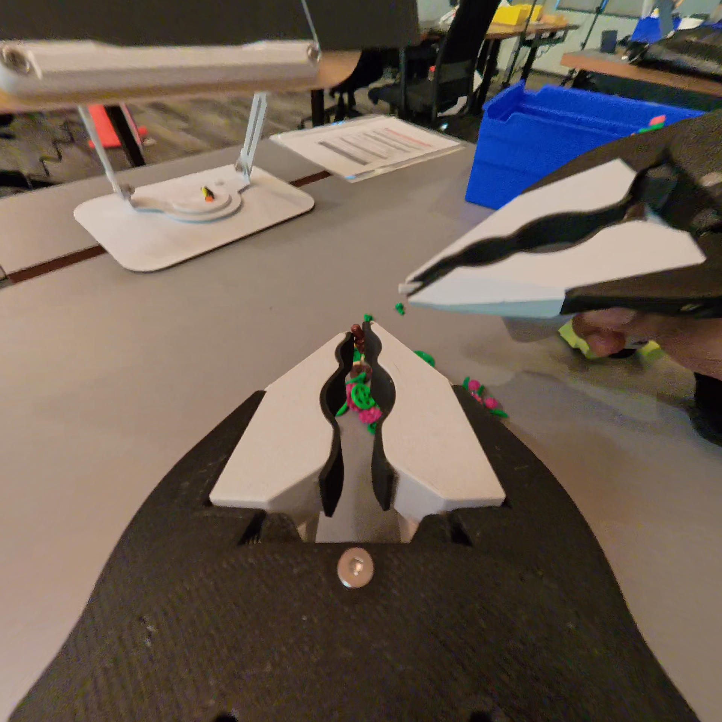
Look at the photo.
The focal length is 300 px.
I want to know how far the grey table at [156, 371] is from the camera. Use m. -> 0.213 meters
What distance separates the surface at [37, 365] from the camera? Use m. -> 0.209 meters
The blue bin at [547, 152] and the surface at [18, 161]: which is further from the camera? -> The surface at [18, 161]
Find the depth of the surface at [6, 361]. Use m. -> 0.209 meters
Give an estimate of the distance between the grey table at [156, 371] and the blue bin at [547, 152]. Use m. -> 0.439 meters
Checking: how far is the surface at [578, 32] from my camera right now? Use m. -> 3.999 meters
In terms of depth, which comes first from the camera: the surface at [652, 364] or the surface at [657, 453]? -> The surface at [657, 453]
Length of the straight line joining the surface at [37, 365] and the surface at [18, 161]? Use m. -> 2.914 meters
